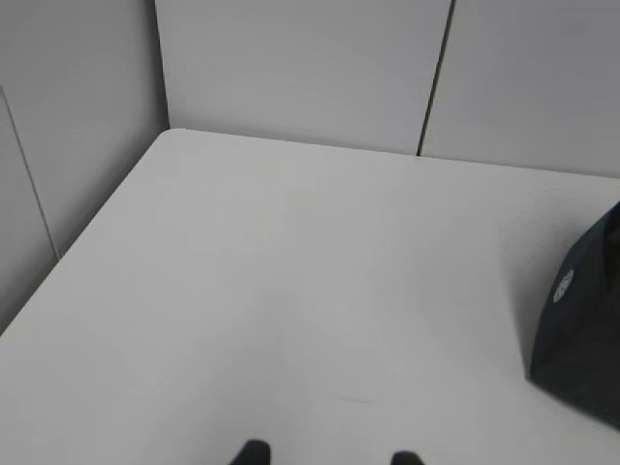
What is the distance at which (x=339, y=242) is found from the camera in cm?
51.2

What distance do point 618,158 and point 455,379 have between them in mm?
472

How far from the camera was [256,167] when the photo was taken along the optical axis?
599 mm

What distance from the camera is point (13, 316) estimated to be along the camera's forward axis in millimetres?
491

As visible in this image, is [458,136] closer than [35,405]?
No

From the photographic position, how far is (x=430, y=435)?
1.233ft

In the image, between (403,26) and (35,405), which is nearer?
(35,405)

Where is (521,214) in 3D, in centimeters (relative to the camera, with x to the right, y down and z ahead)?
(24.8, -0.3, 56.1)

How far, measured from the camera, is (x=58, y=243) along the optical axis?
0.552 meters

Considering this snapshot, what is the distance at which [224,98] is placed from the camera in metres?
0.691

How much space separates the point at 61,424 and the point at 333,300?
0.812 feet

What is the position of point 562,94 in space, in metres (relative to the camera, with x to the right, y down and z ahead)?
(0.337, -0.164, 0.643)

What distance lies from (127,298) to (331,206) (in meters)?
0.239

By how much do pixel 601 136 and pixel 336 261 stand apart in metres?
0.444

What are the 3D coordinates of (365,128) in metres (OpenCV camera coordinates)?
(0.080, -0.127, 0.687)

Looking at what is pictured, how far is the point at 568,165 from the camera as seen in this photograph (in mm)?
703

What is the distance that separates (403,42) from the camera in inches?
23.75

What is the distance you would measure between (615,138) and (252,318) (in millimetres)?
565

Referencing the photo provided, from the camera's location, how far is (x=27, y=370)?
0.408 m

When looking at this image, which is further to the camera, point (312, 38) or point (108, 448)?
point (312, 38)

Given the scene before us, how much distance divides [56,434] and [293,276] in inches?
9.25
